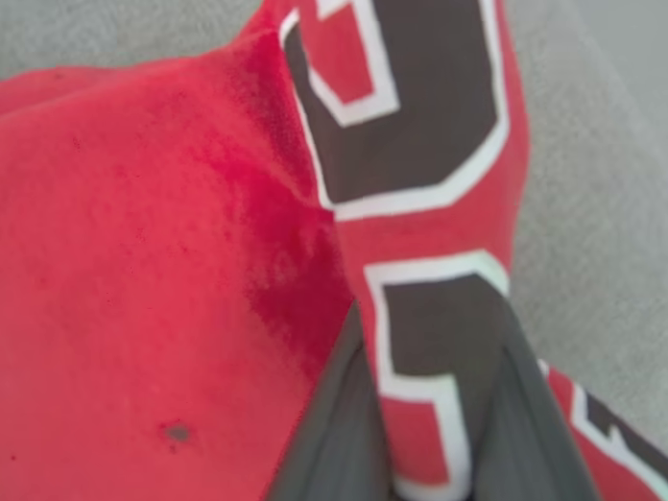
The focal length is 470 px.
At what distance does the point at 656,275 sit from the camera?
0.527ft

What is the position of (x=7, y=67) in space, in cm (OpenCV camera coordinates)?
(-10.8, -6.2, 17.1)

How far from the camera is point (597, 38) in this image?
0.575 ft

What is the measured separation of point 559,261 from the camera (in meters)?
0.164

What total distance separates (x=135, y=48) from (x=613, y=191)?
182 millimetres

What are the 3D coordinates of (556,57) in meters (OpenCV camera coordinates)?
(0.089, -0.078, 0.171)

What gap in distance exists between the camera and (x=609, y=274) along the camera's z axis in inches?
6.38

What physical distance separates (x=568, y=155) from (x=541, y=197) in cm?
2.1

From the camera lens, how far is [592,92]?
17.0 cm

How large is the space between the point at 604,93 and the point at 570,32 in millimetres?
29

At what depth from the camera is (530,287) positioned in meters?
0.165

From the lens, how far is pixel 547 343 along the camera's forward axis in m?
0.161

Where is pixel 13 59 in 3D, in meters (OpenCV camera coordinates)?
(-0.107, -0.065, 0.171)

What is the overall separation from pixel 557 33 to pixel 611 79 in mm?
30

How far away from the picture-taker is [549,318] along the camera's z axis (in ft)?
0.531

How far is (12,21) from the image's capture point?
0.565 feet
